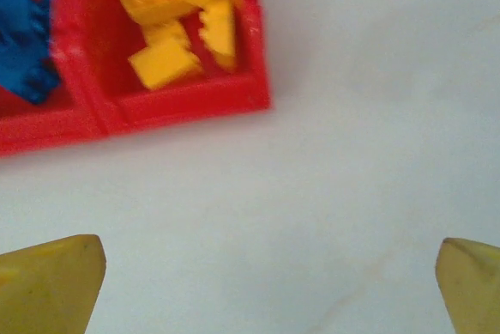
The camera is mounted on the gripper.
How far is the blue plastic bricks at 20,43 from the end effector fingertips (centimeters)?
25.1cm away.
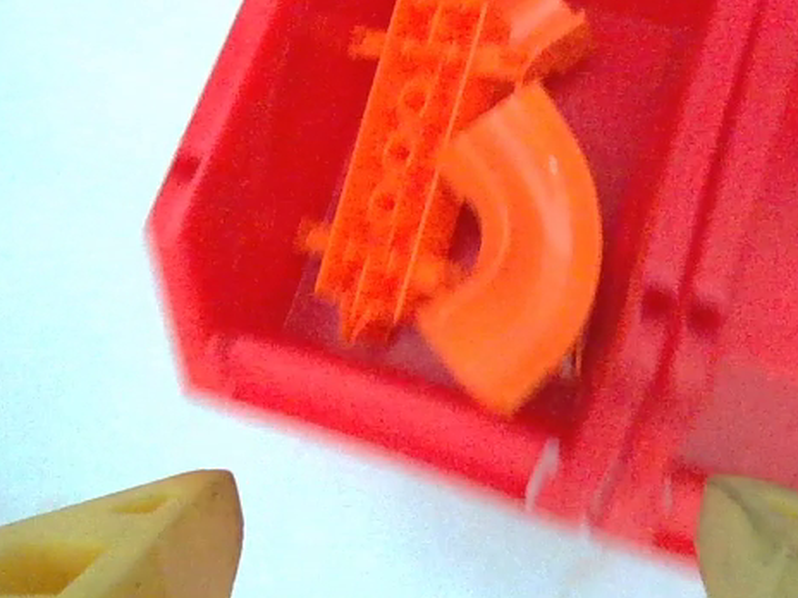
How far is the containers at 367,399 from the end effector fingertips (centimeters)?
8.8cm away.
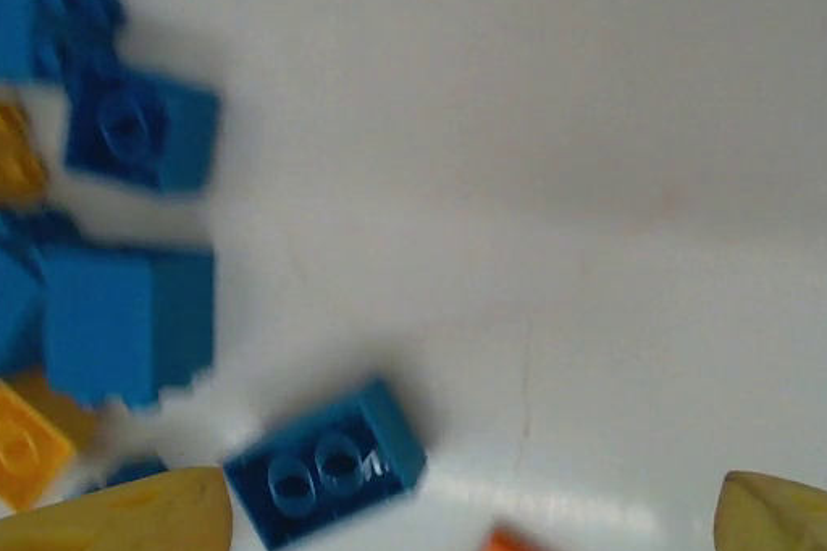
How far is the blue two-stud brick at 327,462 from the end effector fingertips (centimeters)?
8.9cm away.
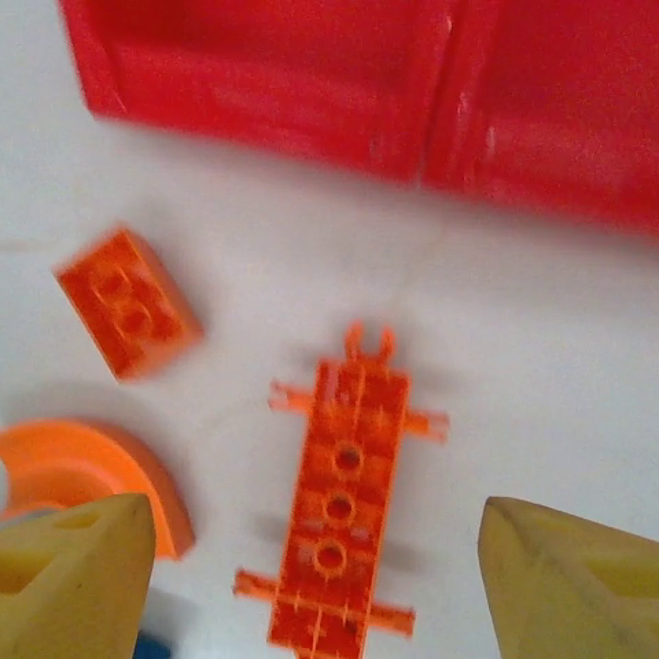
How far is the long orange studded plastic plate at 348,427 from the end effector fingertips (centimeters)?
8.5cm away.
